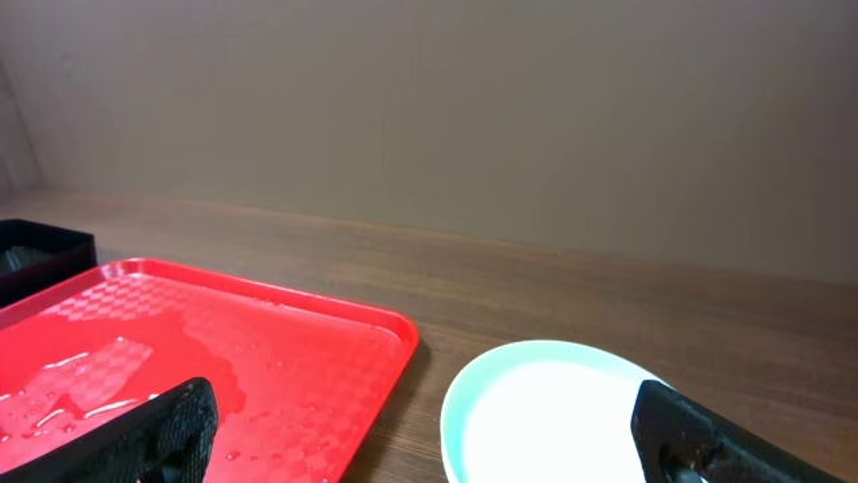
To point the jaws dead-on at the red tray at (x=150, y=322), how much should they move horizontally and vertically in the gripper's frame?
Left: 277mm, down: 184mm.

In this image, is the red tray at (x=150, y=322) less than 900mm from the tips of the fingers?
Yes.

